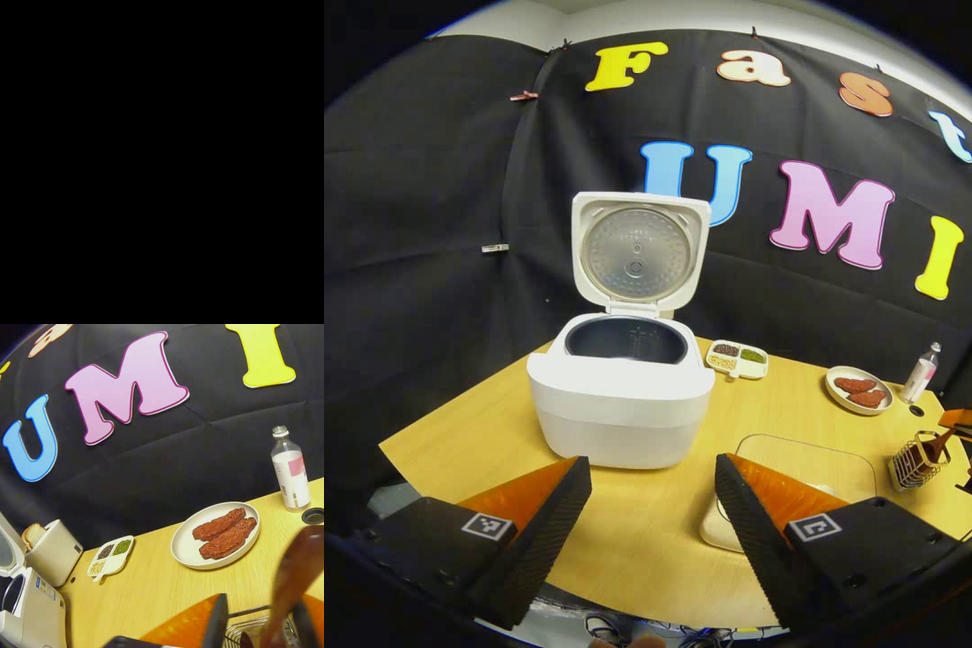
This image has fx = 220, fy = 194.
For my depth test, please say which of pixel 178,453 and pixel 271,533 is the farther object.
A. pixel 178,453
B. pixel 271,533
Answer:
A
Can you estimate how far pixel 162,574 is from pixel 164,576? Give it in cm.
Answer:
1.0 cm
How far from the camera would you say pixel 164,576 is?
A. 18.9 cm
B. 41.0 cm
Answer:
B
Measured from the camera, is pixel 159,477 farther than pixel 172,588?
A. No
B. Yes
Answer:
B
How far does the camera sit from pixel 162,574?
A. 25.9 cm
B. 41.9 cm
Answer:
B
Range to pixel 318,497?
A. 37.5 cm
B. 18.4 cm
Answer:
A
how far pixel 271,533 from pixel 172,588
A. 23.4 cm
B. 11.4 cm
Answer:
A
